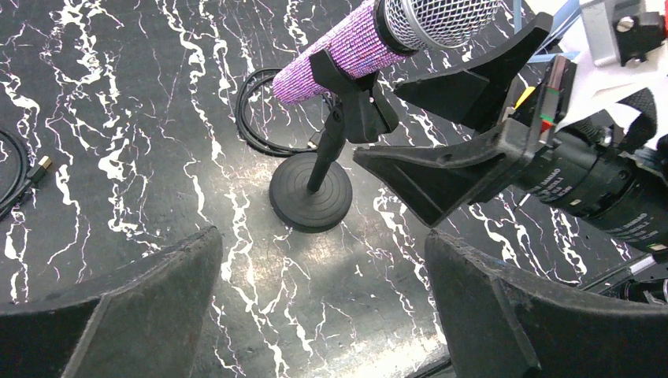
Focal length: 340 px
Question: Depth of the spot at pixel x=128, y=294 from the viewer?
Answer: Its depth is about 7.9 centimetres.

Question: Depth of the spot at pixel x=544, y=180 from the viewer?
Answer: Its depth is about 21.5 centimetres.

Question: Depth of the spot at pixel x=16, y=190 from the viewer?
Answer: Its depth is about 37.5 centimetres.

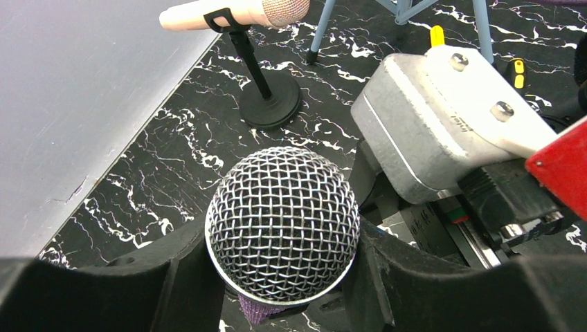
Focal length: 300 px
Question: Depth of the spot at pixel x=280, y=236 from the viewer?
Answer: Its depth is about 8.4 centimetres.

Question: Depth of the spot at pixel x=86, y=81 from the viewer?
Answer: Its depth is about 48.9 centimetres.

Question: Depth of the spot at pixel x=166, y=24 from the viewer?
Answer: Its depth is about 40.4 centimetres.

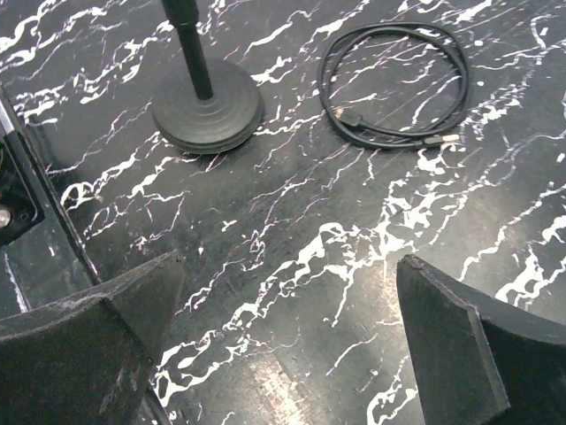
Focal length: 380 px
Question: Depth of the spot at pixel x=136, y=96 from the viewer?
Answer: Its depth is about 43.9 centimetres.

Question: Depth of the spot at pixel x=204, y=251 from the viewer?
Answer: Its depth is about 36.6 centimetres.

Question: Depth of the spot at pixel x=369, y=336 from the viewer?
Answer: Its depth is about 31.4 centimetres.

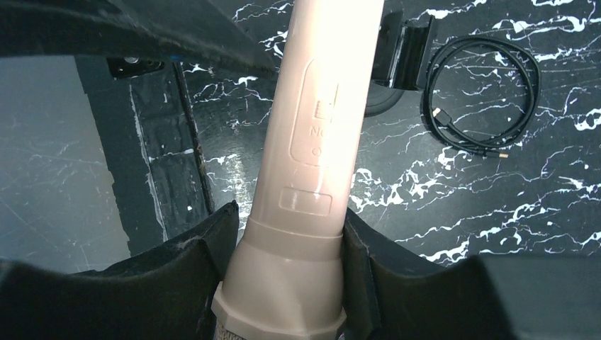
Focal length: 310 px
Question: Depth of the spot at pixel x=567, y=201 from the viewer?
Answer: Its depth is about 41.7 centimetres.

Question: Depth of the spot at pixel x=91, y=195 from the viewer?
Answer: Its depth is about 41.4 centimetres.

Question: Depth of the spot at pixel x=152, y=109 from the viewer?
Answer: Its depth is about 40.8 centimetres.

